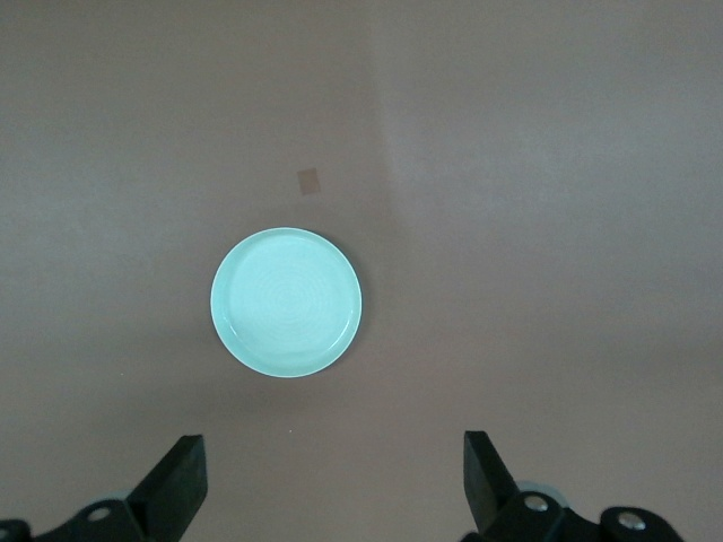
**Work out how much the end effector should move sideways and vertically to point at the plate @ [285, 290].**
90 mm left and 10 mm up should do it.

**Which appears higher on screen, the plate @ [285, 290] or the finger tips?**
In the picture, the plate @ [285, 290] appears higher than the finger tips.

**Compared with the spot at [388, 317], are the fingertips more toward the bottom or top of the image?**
The fingertips are closer to the bottom edge than the spot at [388, 317].

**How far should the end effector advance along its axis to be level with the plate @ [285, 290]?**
Close to 386 mm.

